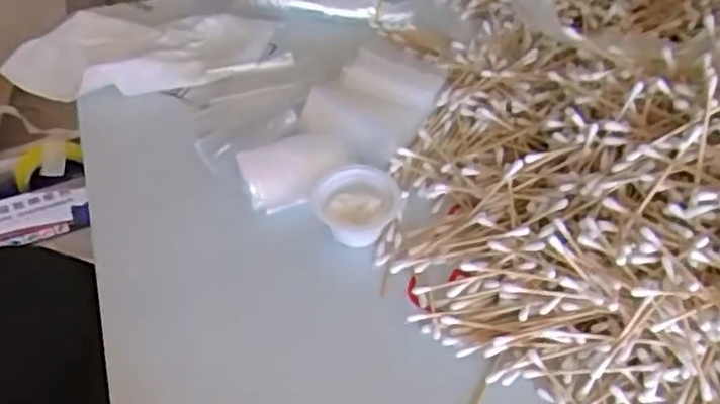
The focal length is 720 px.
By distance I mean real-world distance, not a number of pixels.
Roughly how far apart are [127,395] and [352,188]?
7.02 inches

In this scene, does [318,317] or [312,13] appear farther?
[312,13]

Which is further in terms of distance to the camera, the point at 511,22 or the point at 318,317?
the point at 511,22

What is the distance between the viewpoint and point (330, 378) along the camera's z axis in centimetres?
39.3

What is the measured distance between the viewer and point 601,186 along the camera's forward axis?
41.0cm

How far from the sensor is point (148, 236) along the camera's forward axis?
0.46m

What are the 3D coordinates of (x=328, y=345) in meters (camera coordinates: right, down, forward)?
(-0.018, 0.082, 0.407)

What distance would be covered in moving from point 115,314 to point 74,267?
4.2cm

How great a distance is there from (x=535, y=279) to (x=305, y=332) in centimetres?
13.5

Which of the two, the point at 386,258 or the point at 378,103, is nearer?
the point at 386,258

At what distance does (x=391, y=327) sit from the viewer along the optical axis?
0.41 metres

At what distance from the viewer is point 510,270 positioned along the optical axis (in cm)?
41.3

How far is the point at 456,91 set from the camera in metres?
0.51

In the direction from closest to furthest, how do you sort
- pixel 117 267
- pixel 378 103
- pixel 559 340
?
pixel 559 340
pixel 117 267
pixel 378 103

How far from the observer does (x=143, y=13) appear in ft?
1.97

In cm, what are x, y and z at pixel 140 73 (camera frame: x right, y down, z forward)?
(-16.2, -9.5, 52.9)

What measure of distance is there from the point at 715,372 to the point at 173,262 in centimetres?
30.9

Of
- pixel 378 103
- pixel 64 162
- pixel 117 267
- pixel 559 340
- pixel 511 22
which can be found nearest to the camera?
pixel 559 340

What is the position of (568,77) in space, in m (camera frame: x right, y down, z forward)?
(0.135, -0.081, 0.463)

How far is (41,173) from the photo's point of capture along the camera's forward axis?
3.087ft

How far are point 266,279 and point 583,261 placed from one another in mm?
185

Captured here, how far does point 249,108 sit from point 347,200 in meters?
0.12

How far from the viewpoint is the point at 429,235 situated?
1.469ft
